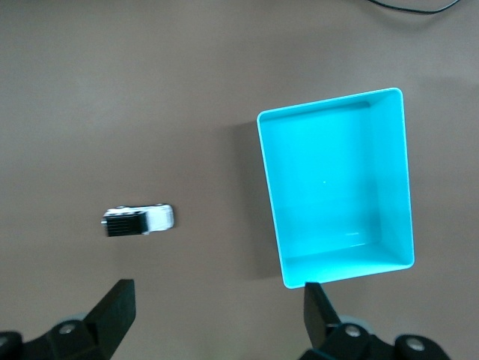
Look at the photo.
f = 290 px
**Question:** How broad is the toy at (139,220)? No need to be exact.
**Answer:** 2 inches

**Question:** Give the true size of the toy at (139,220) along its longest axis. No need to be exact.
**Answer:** 5 inches

